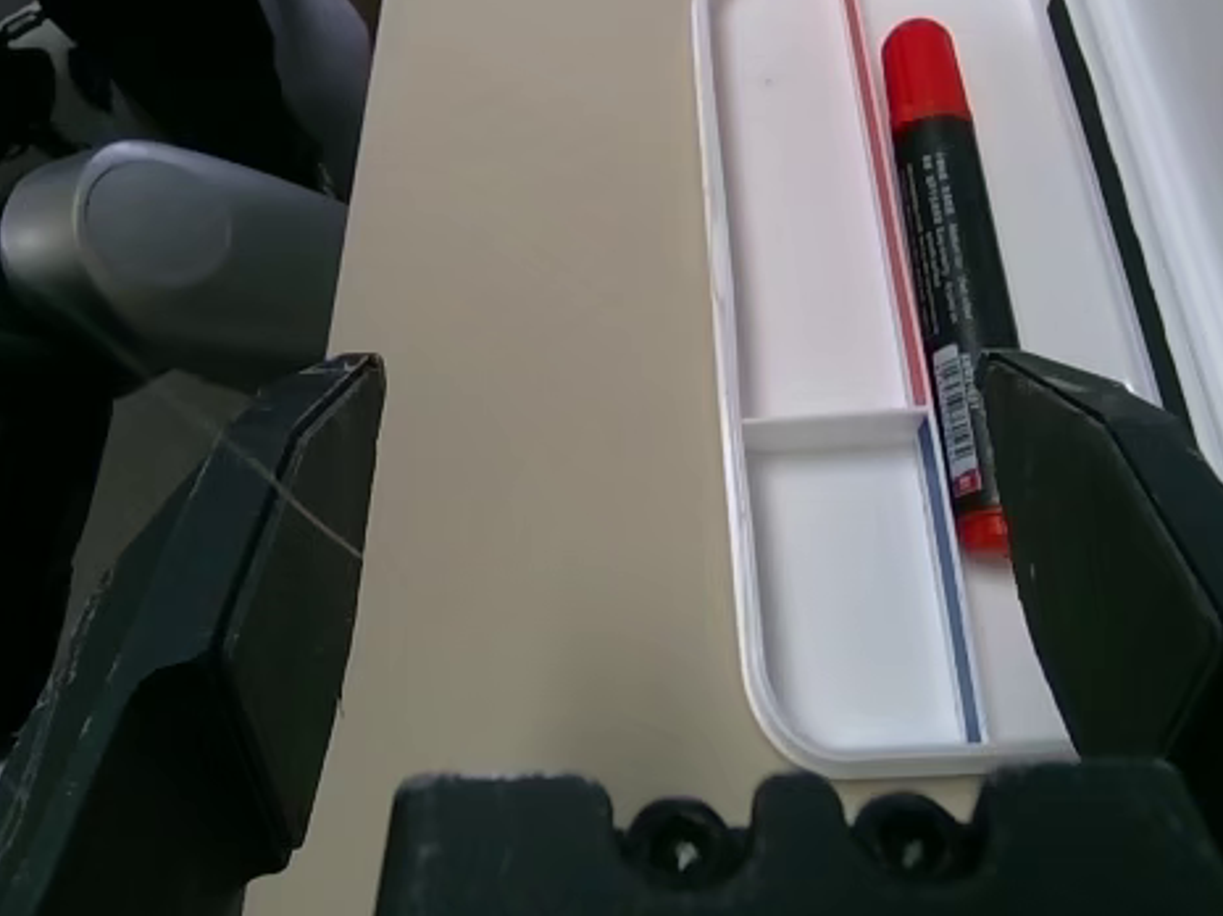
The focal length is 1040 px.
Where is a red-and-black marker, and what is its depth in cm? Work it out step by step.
Pixel: (961, 285)
Edges: (916, 294), (1002, 280)
Apparent span = √((1002 - 916)² + (294 - 280)²) = 87 px
Physical span ≈ 1.7 cm
Depth = focal length · physical span / apparent span = 1040 · 1.7 / 87 = 20.3 cm
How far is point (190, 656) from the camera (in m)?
0.074
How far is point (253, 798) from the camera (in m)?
0.083
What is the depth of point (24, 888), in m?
0.060
